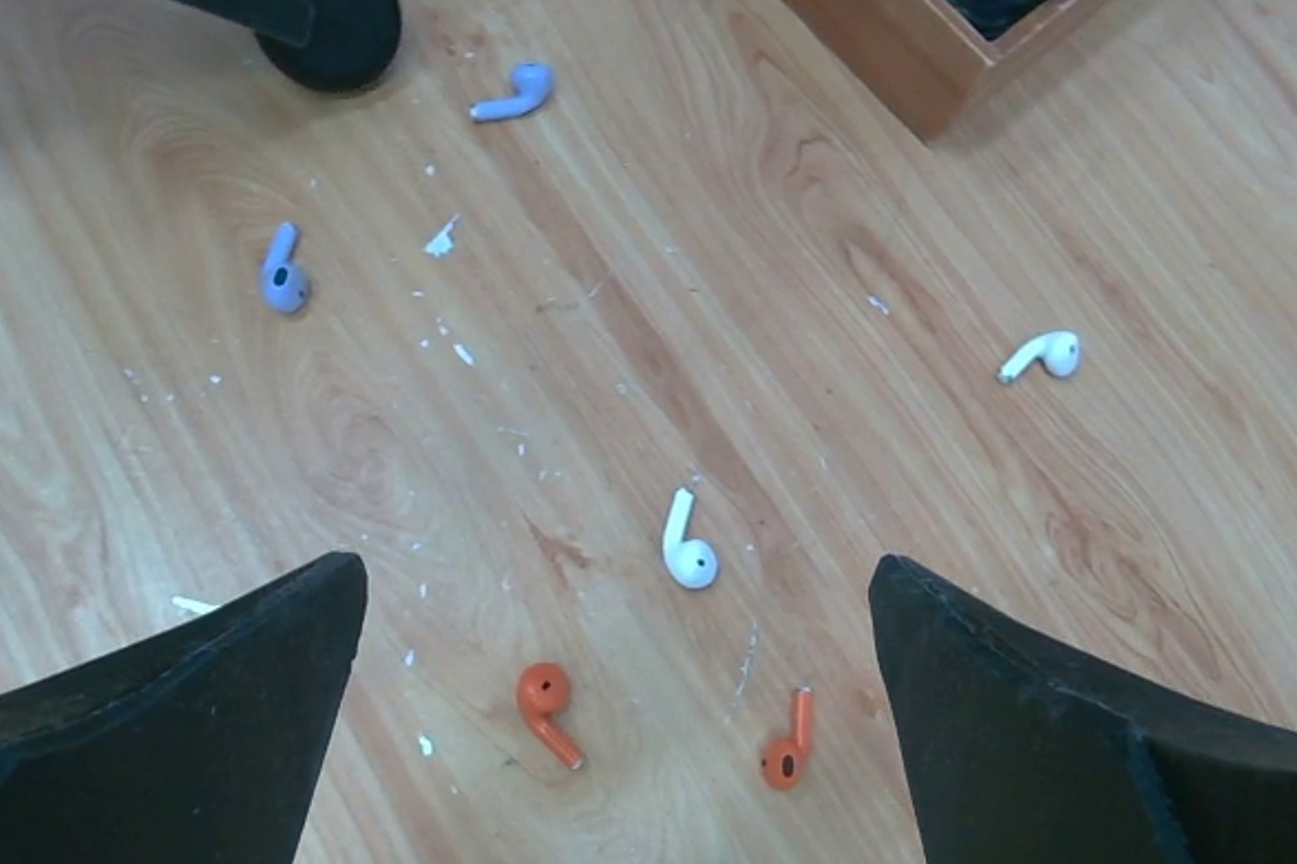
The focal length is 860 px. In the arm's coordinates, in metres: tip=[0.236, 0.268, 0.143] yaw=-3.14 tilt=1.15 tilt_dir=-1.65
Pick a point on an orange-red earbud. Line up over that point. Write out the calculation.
Orange-red earbud: at (542, 690)
Going straight down, the gripper lands at: (559, 637)
Offset right in the image ≈ -0.005 m
Offset up in the image ≈ -0.017 m
Image right, in the arm's axes = (cos(yaw), sin(yaw)) = (cos(-3.14), sin(-3.14)) = (-1.000, -0.002)
Image up, in the arm's axes = (-sin(yaw), cos(yaw)) = (0.002, -1.000)
Move = offset right · image right + offset up · image up = -0.005 · (-1.000, -0.002) + (-0.017) · (0.002, -1.000) = (0.005, 0.017) m
Target = tip + move = (0.236, 0.268) + (0.005, 0.017) = (0.241, 0.285) m
Distance to move = √(0.005² + 0.017²) = 0.018 m
Lined up before the move (within 0.02 m)? 0.018 < 0.02, so yes
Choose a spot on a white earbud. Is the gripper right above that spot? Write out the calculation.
White earbud: at (690, 560)
Going straight down, the gripper lands at: (559, 637)
Offset right in the image ≈ 0.040 m
Offset up in the image ≈ 0.024 m
Image right, in the arm's axes = (cos(yaw), sin(yaw)) = (cos(-3.14), sin(-3.14)) = (-1.000, -0.002)
Image up, in the arm's axes = (-sin(yaw), cos(yaw)) = (0.002, -1.000)
Move = offset right · image right + offset up · image up = 0.040 · (-1.000, -0.002) + 0.024 · (0.002, -1.000) = (-0.040, -0.024) m
Target = tip + move = (0.236, 0.268) + (-0.040, -0.024) = (0.196, 0.244) m
Distance to move = √((-0.040)² + (-0.024)²) = 0.047 m
Lined up (within 0.02 m)? 0.047 ≥ 0.02, so no
